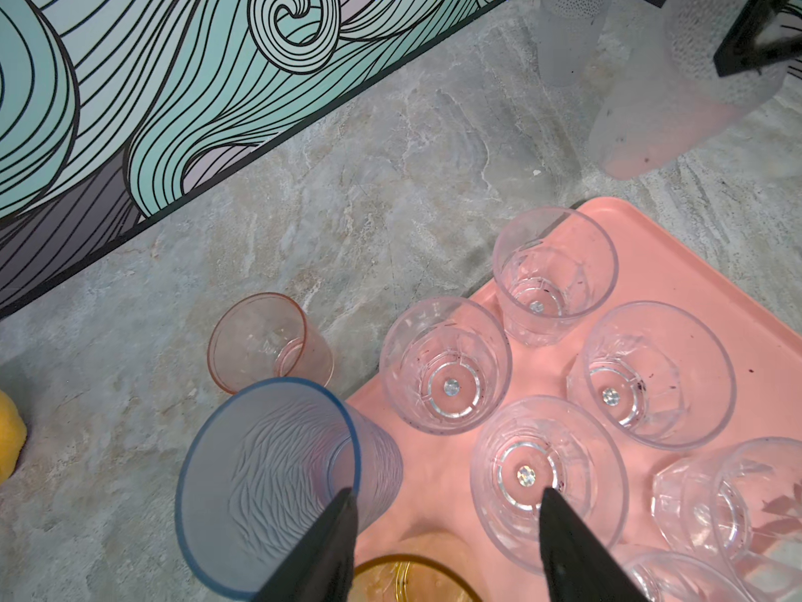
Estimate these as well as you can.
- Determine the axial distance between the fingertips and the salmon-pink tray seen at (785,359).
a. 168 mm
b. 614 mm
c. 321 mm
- a. 168 mm
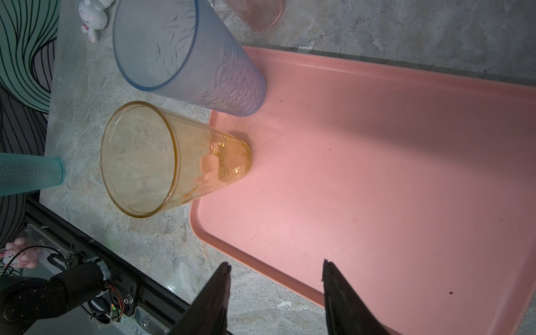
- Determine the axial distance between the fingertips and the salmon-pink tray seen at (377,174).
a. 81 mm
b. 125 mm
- b. 125 mm
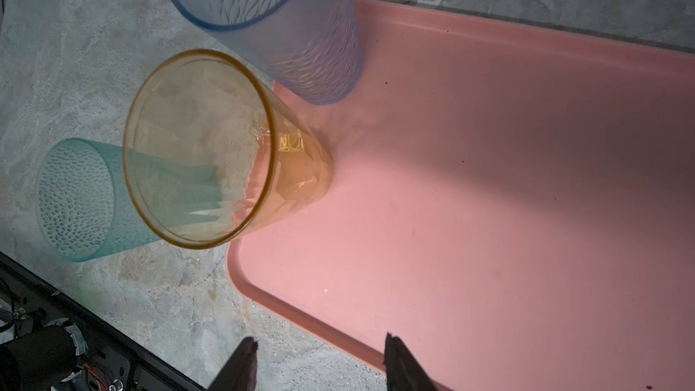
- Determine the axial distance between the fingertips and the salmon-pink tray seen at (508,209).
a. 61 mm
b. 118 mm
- b. 118 mm
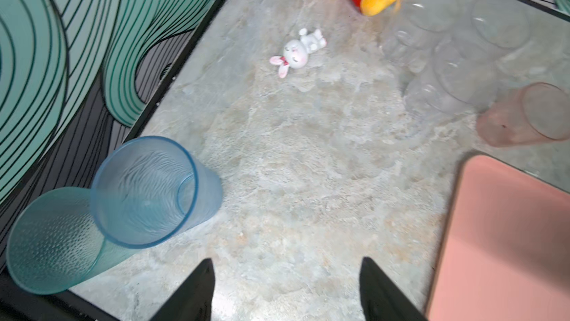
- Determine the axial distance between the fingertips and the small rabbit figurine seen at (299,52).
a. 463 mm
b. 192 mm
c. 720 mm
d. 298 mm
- d. 298 mm
